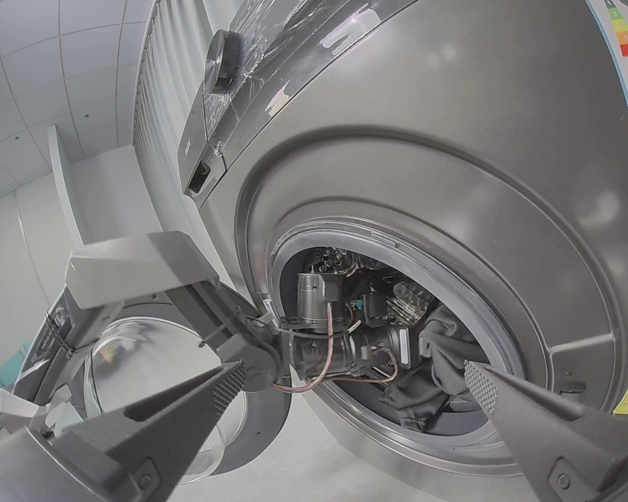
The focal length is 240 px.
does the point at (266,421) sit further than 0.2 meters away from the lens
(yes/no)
Yes
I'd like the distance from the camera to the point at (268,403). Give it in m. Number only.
0.381
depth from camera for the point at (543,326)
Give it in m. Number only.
0.097
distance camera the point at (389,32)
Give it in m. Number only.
0.084
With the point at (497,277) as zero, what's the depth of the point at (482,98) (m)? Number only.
-0.038
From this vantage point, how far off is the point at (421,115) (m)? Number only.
0.097
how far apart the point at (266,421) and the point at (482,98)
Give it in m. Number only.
0.517
